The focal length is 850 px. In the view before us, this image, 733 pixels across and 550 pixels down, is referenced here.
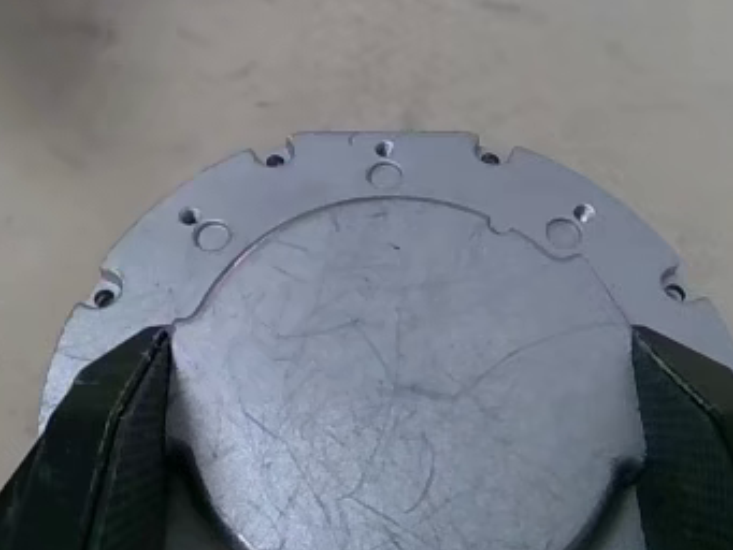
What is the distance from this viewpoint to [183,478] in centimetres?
9.5

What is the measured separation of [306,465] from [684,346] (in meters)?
0.045

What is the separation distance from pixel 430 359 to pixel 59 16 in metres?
0.135

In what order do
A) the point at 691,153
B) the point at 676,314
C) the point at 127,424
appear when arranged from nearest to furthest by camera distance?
the point at 127,424 < the point at 676,314 < the point at 691,153

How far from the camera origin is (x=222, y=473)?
93 mm

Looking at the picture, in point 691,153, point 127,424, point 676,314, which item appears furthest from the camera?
point 691,153

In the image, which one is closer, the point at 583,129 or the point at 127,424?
the point at 127,424

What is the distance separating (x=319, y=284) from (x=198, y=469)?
2.7 centimetres

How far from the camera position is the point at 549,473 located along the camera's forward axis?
0.094 metres

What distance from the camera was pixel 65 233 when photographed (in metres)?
0.159

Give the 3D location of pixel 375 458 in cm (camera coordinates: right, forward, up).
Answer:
(0.1, 9.4, -2.0)

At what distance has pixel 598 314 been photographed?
0.104 meters

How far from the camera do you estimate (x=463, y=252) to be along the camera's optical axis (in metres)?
0.108

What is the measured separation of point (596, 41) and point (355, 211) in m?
0.107

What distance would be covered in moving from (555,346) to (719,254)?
0.077 metres

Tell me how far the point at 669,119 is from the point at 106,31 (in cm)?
12.4

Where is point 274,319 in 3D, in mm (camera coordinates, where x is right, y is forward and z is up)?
(-11, 103, -5)

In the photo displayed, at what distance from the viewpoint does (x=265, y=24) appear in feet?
0.625

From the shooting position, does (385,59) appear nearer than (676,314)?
No

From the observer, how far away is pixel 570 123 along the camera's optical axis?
18.0 centimetres

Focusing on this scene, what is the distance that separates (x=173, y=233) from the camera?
0.112 metres

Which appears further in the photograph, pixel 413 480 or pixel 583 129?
pixel 583 129

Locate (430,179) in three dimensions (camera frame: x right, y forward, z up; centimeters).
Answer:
(0.9, 11.6, 1.3)
